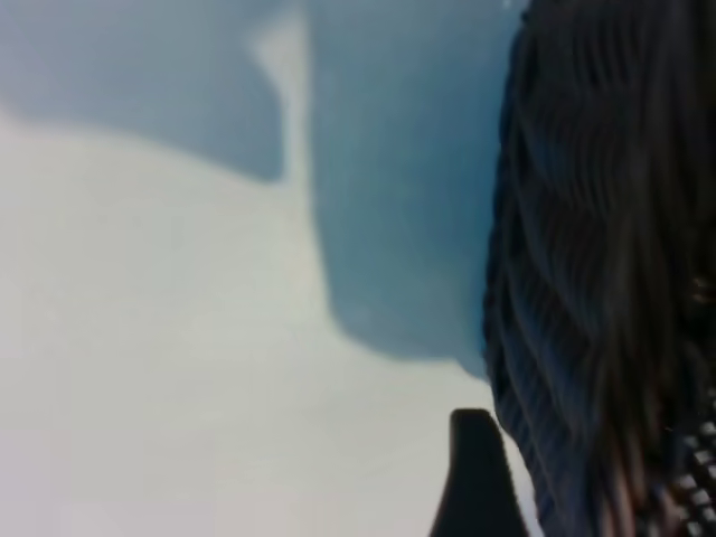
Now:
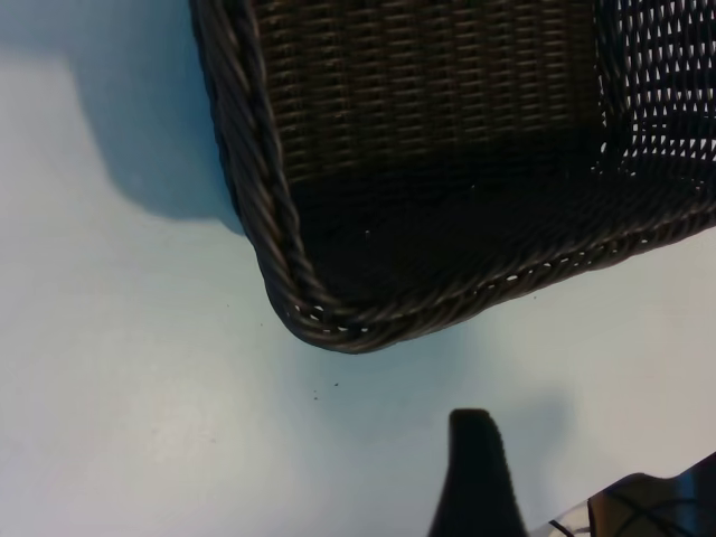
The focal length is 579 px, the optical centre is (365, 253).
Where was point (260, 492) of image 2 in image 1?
out of view
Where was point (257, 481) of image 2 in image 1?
out of view
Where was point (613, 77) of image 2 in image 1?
out of view
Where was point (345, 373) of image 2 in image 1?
out of view
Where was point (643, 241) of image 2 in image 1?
out of view
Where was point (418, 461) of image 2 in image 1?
out of view
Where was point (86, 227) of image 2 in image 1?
out of view
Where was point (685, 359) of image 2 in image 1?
out of view
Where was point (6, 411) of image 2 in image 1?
out of view
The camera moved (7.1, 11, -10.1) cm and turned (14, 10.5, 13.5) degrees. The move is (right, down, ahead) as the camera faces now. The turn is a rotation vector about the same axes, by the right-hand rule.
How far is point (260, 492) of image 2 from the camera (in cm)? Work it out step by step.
Match in image 1: out of view, so can't triangulate
Depth ~ 24.3 cm
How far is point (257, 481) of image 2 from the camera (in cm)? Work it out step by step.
Match in image 1: out of view, so can't triangulate
Depth ~ 24.1 cm
